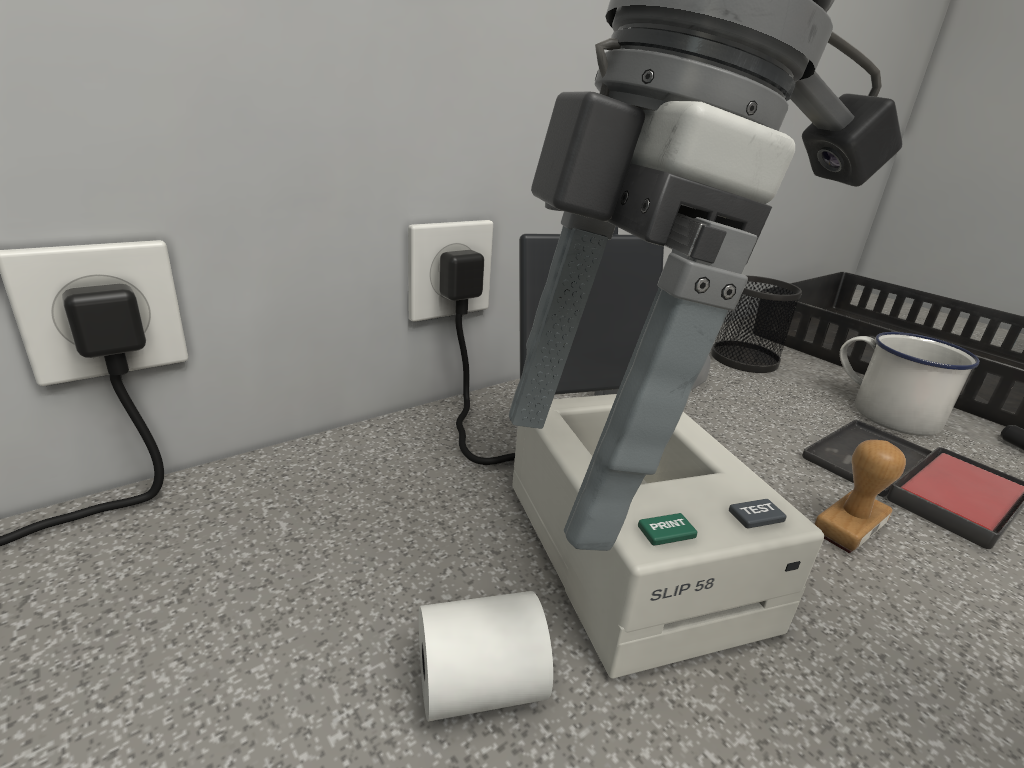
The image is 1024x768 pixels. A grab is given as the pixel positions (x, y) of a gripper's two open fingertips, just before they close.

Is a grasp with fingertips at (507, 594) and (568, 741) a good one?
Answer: Yes

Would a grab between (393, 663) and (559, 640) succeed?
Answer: Yes

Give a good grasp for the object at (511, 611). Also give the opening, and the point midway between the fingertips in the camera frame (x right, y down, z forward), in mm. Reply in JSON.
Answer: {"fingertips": [[391, 689], [574, 671]], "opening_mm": 88, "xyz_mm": [-13, 141, 269]}

